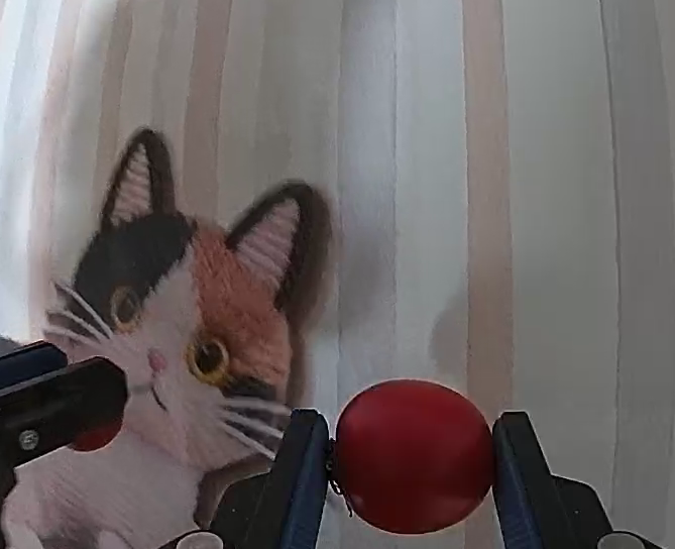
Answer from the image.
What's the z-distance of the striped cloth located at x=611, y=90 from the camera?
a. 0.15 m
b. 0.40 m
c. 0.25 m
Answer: a
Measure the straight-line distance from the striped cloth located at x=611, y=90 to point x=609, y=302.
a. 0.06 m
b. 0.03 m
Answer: a
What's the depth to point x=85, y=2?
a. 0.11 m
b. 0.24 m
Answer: b
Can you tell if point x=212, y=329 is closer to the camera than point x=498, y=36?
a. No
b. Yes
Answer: a
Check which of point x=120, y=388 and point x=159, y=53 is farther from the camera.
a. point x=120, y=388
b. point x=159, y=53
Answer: b
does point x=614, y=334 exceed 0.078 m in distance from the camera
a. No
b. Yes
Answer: b
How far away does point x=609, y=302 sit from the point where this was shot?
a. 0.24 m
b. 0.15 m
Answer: b
